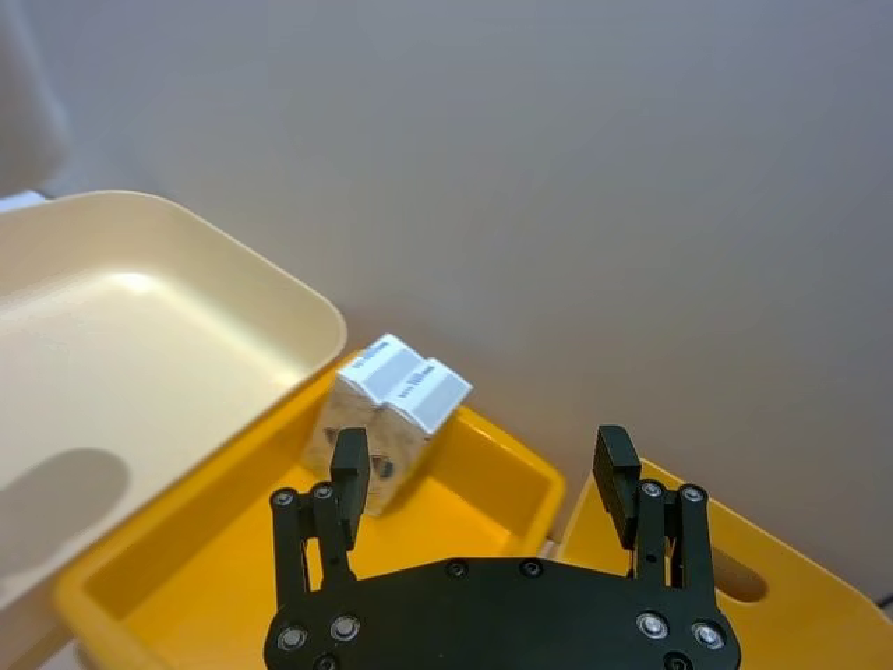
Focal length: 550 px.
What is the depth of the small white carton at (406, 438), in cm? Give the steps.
Real size ≈ 3.7 cm
Edge pixels: (375, 416), (425, 452)
Size in the image = √((425 - 375)² + (452 - 416)²) = 62 px
Distance = focal length · real size / size in the image = 550 · 3.7 / 62 = 32.8 cm
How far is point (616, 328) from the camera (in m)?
0.333
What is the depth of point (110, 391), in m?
0.389
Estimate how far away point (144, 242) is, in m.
0.470
